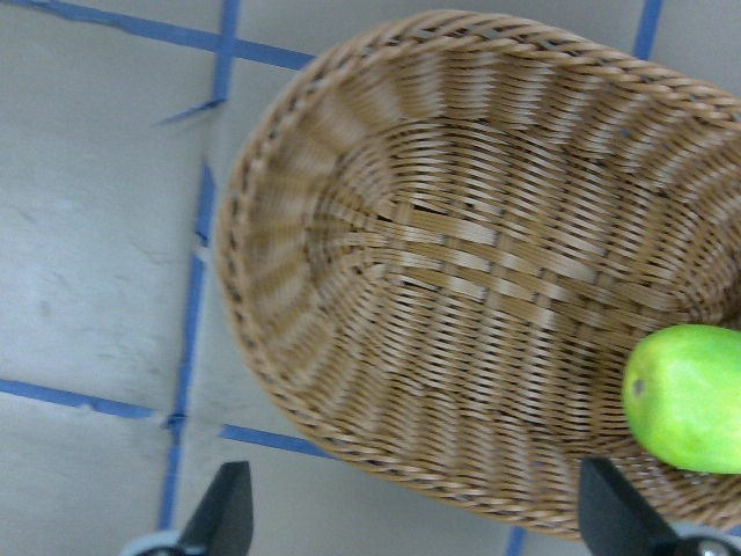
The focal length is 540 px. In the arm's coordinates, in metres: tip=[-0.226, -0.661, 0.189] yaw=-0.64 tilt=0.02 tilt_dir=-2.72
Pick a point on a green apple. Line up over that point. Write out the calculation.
Green apple: at (683, 371)
Going straight down, the gripper lands at: (396, 340)
Gap right in the picture ≈ 0.152 m
Gap up in the picture ≈ -0.008 m
Picture right, in the arm's axes = (cos(yaw), sin(yaw)) = (cos(-0.64), sin(-0.64)) = (0.802, -0.597)
Picture up, in the arm's axes = (-sin(yaw), cos(yaw)) = (0.597, 0.802)
Move = gap right * picture right + gap up * picture up = 0.152 * (0.802, -0.597) + (-0.008) * (0.597, 0.802) = (0.117, -0.097) m
Target = tip + move = (-0.226, -0.661) + (0.117, -0.097) = (-0.109, -0.758) m
Length of the move = sqrt(0.117^2 + (-0.097)^2) = 0.152 m
Lined up to begin with (within 0.02 m)? 0.152 >= 0.02, so no
